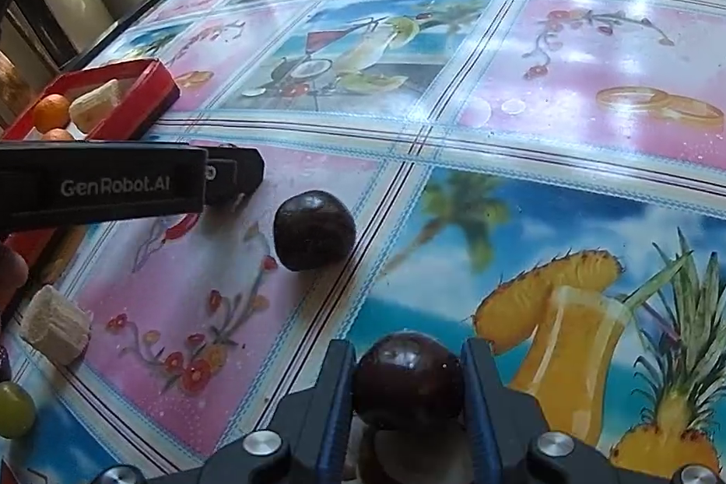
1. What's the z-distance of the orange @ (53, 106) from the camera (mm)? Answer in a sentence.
Relative to the camera, the orange @ (53, 106) sits at a depth of 305 millimeters.
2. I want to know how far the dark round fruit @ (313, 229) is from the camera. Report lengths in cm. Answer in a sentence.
The distance between the lens and the dark round fruit @ (313, 229) is 15.0 centimeters.
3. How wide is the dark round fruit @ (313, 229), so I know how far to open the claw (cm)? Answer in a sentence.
The dark round fruit @ (313, 229) measures 2.7 centimeters across.
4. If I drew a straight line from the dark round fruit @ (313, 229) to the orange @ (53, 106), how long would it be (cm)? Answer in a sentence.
Measured point to point, the dark round fruit @ (313, 229) and the orange @ (53, 106) are 31.9 centimeters apart.
